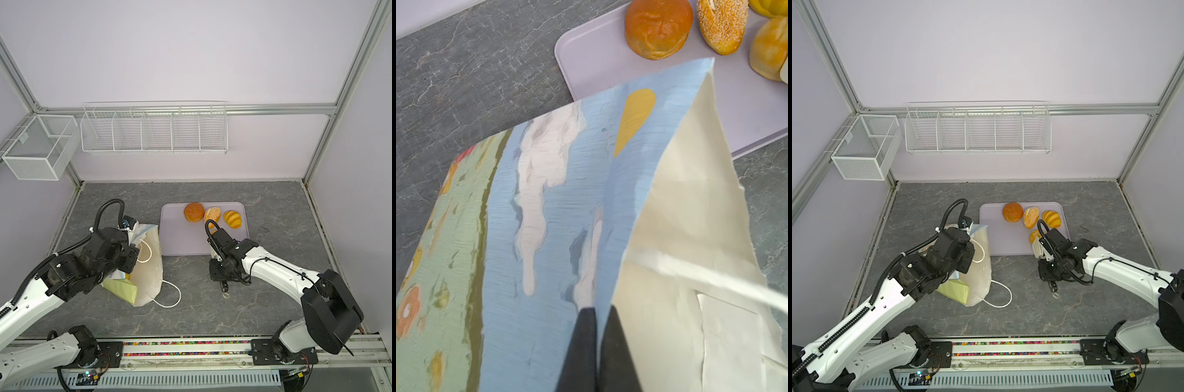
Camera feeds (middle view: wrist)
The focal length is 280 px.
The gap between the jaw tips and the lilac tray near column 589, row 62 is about 0.37 m.
